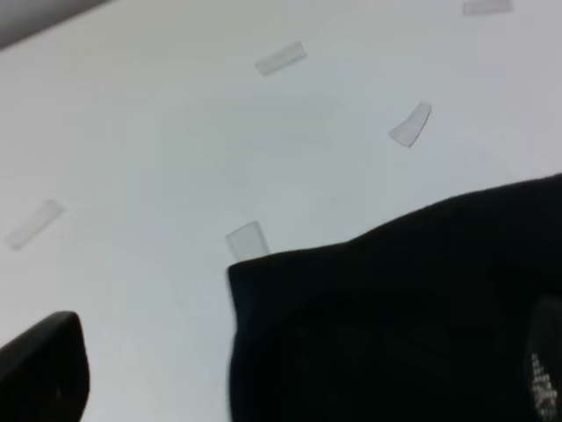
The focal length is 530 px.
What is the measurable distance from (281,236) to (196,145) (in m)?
0.075

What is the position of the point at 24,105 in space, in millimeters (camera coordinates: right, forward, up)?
(-153, 322, 61)

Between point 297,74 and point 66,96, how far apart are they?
0.139 m

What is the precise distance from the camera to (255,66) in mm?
323

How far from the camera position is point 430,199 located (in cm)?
26.1

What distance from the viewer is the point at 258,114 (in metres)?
0.300

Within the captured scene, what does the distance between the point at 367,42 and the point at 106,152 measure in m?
0.167

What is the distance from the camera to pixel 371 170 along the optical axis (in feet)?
0.891

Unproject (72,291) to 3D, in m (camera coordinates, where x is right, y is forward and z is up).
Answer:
(-0.096, 0.249, -0.038)

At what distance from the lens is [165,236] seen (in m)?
0.260

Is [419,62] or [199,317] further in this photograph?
[419,62]

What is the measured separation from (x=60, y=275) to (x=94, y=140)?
0.083m

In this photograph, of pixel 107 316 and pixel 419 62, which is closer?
pixel 107 316

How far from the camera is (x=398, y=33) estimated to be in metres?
0.327

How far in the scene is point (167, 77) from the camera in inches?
12.82

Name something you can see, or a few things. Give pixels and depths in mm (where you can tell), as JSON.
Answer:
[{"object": "shirt", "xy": [404, 326]}, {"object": "tape strip", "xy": [247, 238], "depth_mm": 257}]

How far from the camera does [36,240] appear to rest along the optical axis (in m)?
0.266
